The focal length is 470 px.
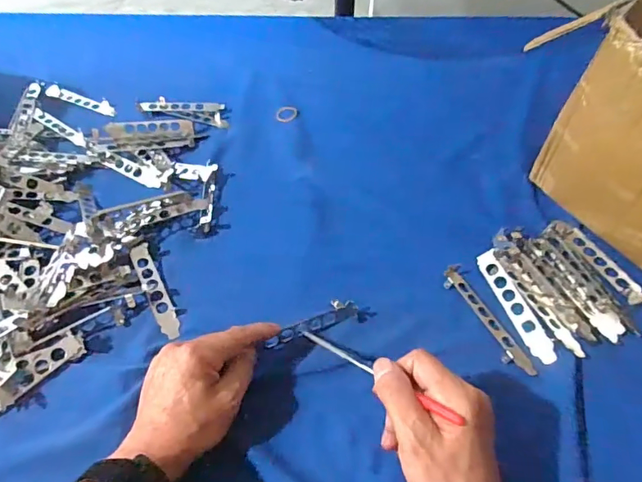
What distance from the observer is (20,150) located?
0.589 meters

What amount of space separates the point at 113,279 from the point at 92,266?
2.6cm

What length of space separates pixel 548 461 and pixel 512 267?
19.2 cm

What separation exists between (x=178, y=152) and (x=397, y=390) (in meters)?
0.436

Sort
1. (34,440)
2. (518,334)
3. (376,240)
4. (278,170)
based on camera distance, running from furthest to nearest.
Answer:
1. (278,170)
2. (376,240)
3. (518,334)
4. (34,440)

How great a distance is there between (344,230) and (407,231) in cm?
7.1

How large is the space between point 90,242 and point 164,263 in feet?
0.268

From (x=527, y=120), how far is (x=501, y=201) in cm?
15.0

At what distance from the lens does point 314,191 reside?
0.576 metres

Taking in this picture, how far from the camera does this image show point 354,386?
41.4cm

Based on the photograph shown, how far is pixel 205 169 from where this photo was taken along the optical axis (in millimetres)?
582

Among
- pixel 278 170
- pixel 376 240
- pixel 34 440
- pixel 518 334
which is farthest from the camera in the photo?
pixel 278 170

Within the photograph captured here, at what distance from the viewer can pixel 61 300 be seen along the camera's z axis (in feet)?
1.489

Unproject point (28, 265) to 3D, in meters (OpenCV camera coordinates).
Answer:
(-0.313, 0.026, 0.490)

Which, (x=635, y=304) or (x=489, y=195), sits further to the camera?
(x=489, y=195)

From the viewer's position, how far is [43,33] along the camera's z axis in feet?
2.638

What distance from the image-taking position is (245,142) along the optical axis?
63.6 cm

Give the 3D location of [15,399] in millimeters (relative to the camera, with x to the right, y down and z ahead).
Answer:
(-266, 138, 398)

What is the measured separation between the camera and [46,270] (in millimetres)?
474

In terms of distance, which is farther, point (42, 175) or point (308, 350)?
point (42, 175)

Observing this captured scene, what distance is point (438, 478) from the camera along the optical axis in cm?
30.0

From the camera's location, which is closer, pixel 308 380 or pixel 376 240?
pixel 308 380

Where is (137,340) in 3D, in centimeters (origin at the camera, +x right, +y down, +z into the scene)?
(-17.6, 9.5, 44.5)
